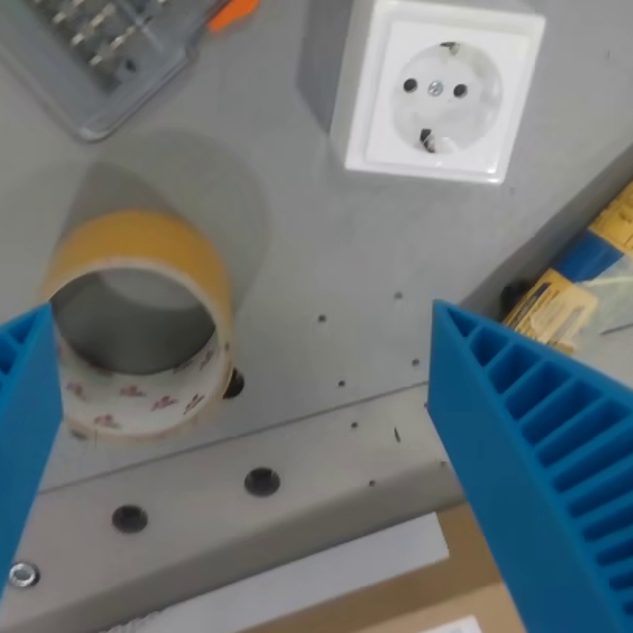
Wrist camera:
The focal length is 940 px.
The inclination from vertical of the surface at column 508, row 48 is 88 degrees.
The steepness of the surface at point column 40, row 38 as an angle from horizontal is 4 degrees.
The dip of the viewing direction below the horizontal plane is 63 degrees.
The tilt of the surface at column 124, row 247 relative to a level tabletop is 86 degrees.
